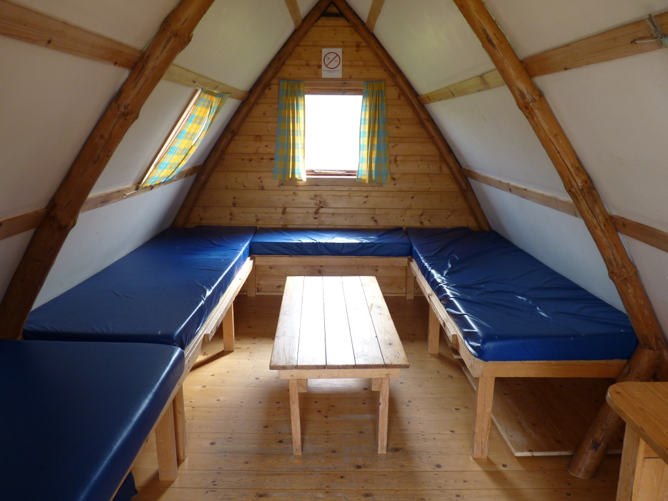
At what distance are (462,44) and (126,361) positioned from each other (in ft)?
7.32

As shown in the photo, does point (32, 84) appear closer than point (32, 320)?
Yes

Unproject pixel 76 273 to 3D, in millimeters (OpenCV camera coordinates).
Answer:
(-1481, 129, 2826)

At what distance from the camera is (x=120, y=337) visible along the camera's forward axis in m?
2.24

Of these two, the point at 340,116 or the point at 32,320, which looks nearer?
the point at 32,320

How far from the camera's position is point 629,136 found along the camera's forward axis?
1.77 metres

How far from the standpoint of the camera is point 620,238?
2197 mm

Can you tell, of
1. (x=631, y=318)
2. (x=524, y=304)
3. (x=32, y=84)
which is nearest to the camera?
(x=32, y=84)

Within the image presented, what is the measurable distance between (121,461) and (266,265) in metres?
3.01

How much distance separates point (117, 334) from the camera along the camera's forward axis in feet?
7.39

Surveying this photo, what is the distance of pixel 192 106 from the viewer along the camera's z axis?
3.07 m

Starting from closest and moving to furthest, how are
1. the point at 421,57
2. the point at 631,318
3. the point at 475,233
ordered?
the point at 631,318, the point at 421,57, the point at 475,233

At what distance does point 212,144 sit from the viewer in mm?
4234

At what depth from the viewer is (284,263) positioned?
4.19 m

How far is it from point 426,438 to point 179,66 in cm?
227

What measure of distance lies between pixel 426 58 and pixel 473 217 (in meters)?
1.82

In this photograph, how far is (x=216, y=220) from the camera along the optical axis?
4.60 meters

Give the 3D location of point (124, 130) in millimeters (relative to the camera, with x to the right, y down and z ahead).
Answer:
(-897, -516, 2107)

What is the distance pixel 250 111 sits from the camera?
14.3 feet

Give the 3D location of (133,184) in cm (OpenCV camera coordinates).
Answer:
(-123, -41, 301)

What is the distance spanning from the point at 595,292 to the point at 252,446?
82.4 inches

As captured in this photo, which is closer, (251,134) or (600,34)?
(600,34)

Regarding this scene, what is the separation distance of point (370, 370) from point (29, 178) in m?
1.63
